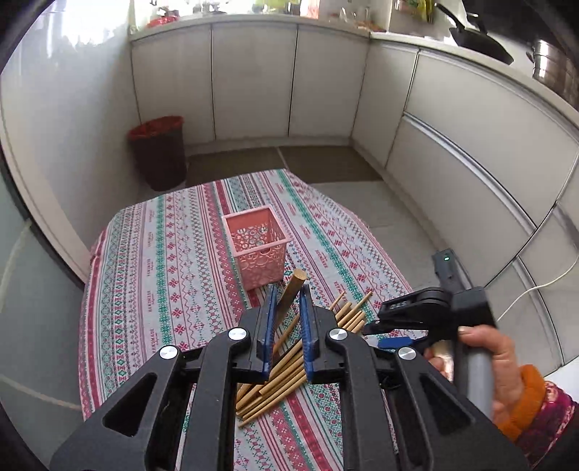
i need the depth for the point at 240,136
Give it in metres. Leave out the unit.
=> 1.115
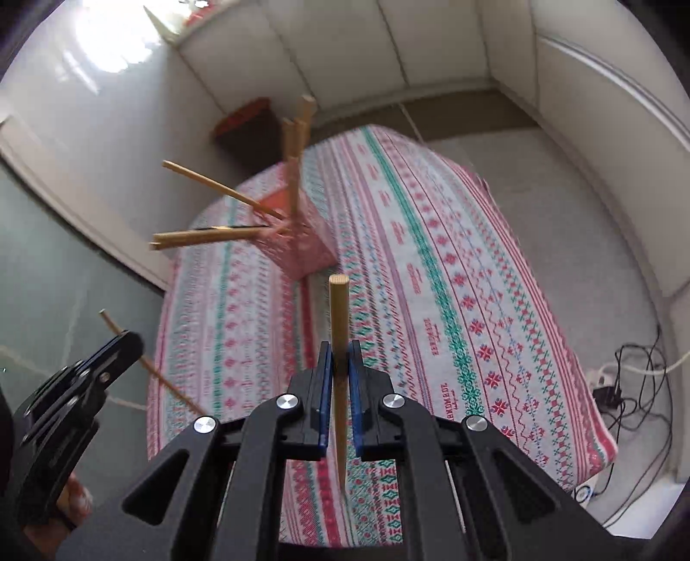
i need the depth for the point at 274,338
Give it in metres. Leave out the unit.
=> 0.331
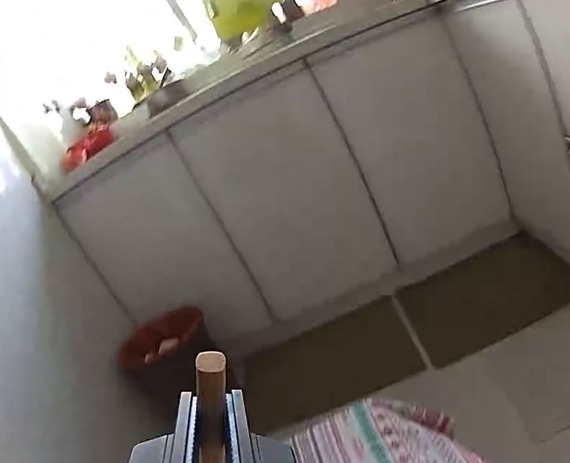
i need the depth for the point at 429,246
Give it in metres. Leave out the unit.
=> 1.274
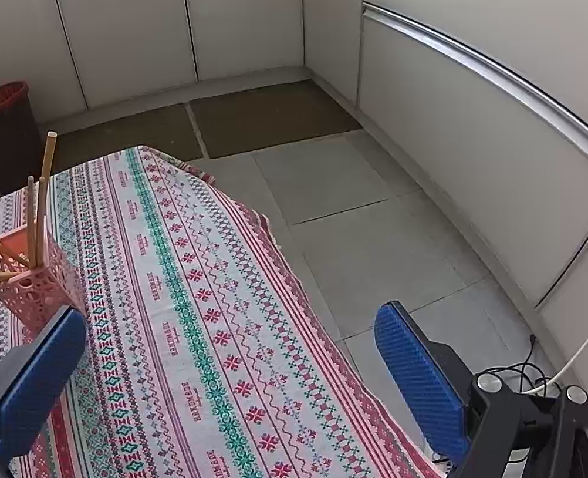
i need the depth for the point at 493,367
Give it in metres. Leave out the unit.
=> 0.580
